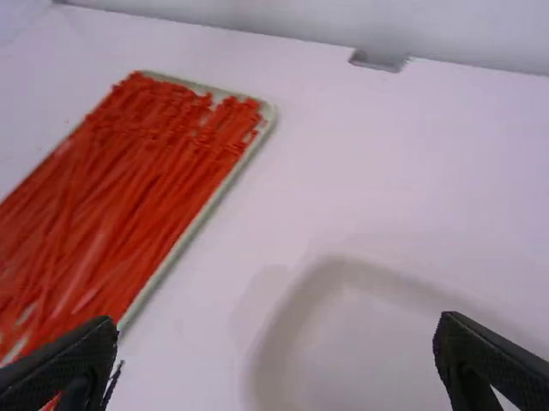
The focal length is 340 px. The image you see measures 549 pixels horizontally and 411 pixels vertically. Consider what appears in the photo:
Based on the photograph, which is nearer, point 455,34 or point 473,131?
point 473,131

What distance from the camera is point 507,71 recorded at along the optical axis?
1.136 ft

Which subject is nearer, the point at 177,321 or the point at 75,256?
the point at 177,321

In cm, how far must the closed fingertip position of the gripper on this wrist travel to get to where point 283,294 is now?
14.4

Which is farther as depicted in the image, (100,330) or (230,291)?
(230,291)

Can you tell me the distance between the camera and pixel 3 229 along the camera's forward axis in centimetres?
38.6

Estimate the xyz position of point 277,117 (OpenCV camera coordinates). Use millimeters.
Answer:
(2, -106, 389)

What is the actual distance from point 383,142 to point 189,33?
38.2 centimetres

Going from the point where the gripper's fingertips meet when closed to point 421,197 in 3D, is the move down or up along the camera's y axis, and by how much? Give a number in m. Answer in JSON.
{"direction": "up", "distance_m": 0.046}

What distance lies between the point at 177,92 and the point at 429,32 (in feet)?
1.03

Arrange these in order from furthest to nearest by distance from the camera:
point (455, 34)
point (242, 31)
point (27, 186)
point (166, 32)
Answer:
point (166, 32) > point (242, 31) > point (27, 186) > point (455, 34)

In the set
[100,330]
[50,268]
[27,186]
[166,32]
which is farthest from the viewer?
[166,32]

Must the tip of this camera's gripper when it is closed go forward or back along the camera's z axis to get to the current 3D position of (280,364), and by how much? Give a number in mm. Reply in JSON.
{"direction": "forward", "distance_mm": 148}

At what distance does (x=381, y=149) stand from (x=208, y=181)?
176 millimetres

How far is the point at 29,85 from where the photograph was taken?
564 millimetres

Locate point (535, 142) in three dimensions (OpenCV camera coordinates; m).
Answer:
(0.232, -0.060, 0.296)

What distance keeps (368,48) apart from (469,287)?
32.5 centimetres

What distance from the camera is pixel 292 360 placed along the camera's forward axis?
0.25m

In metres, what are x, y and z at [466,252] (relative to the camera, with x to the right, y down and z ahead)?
(0.149, 0.034, 0.262)

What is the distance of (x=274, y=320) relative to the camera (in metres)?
0.23

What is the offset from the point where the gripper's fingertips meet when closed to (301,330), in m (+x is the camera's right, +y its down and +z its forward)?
(0.019, 0.057, 0.158)

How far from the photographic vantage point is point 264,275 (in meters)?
0.29

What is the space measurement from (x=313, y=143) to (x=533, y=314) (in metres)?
0.23

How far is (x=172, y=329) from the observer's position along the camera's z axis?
0.29 metres

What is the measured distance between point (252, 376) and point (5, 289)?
280mm

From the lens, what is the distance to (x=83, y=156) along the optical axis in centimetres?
41.4

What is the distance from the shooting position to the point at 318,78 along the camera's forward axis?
408 mm
